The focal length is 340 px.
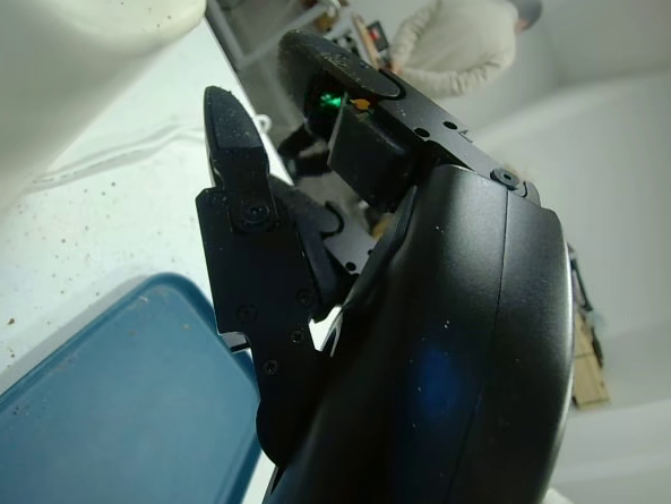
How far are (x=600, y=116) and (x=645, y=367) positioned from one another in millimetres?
1986

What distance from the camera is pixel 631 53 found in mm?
2412

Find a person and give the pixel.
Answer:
[459, 47]

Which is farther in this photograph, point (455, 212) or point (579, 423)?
point (579, 423)

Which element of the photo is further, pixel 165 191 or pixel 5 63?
pixel 165 191

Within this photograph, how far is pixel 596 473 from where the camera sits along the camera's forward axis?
256.6 centimetres

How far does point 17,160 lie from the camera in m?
0.128

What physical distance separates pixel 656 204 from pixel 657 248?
342 mm

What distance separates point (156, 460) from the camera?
0.705 ft

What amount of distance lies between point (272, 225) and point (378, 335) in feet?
0.123

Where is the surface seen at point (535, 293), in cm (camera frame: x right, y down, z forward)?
(3.7, 0.8, 6.4)

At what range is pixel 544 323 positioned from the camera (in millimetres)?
62

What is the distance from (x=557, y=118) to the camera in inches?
105.98

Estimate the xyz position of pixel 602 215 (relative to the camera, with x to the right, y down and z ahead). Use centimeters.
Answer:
(211.0, -28.7, 270.4)

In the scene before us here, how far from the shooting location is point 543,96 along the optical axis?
2.726 metres

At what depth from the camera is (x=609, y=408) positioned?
269.4cm

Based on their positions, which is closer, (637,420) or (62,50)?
(62,50)

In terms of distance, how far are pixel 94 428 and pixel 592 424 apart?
3.550 meters
